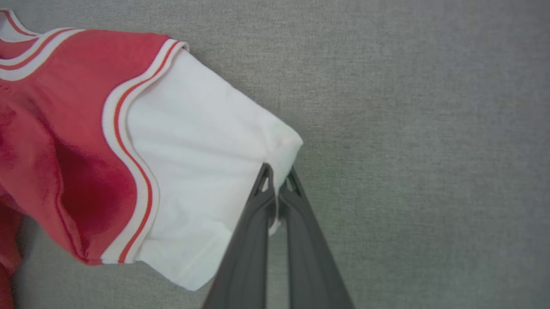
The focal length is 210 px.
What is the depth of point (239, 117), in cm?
12.7
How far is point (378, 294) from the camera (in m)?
0.13
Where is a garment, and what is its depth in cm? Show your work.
Pixel: (138, 144)
Opposite edges: (143, 261), (153, 33)
Size in pixels = sqrt((153 - 143)^2 + (261 - 33)^2) = 228 px
Physical size: about 15.6 cm
Depth = focal length * physical size / size in pixels = 210 * 15.6 / 228 = 14.4 cm
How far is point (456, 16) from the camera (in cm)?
13.6
